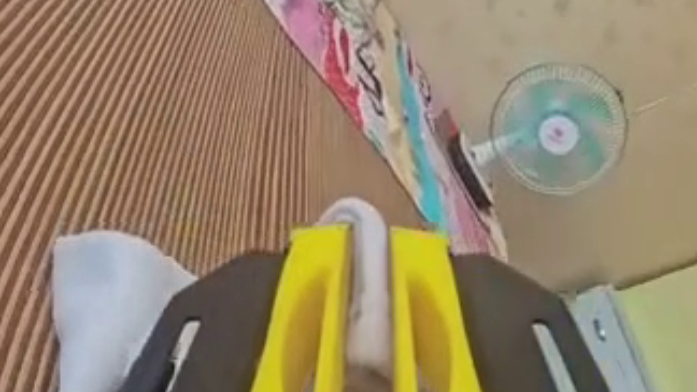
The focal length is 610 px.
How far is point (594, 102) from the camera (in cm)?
174.2
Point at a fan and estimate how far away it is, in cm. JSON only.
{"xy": [560, 126], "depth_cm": 179.9}
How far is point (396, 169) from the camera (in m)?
1.215
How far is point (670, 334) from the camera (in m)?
2.720
